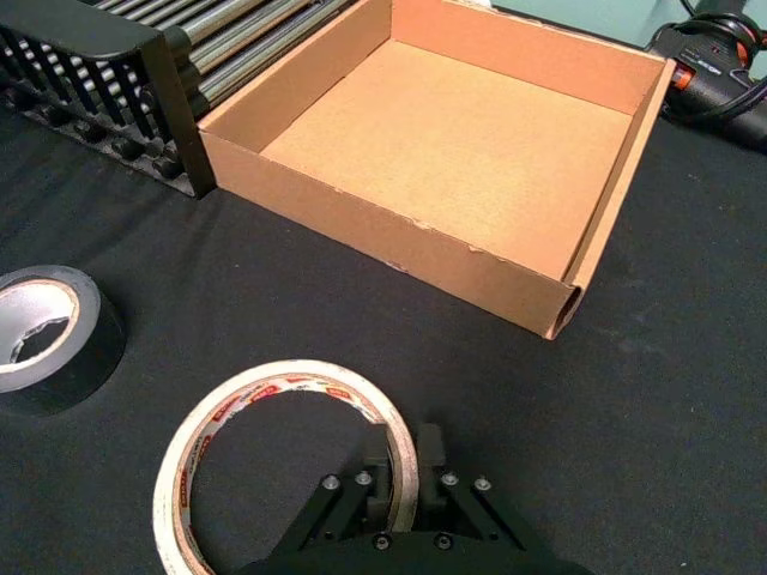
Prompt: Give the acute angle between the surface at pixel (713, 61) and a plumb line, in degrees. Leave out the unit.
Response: 62

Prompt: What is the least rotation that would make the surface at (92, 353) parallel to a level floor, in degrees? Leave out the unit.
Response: 88

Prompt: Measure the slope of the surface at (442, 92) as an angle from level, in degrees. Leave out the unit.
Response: 0

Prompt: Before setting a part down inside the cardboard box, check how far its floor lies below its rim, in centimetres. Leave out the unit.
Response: 3.7

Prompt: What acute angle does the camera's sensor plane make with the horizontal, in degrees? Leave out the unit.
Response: 36

